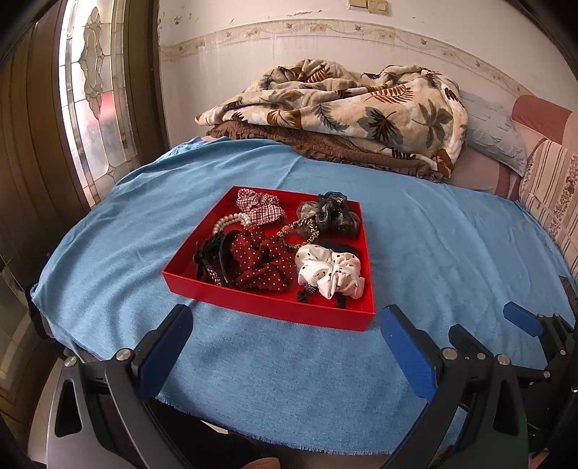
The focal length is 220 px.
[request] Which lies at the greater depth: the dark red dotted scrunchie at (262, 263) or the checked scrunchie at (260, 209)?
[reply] the checked scrunchie
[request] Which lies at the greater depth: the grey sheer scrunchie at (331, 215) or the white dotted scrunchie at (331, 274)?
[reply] the grey sheer scrunchie
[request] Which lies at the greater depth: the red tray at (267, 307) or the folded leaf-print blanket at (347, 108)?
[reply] the folded leaf-print blanket
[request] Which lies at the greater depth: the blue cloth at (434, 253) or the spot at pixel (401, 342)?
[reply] the blue cloth at (434, 253)
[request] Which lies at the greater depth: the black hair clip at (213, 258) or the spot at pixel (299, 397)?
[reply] the black hair clip at (213, 258)
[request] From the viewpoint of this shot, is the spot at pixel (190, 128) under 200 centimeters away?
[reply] yep
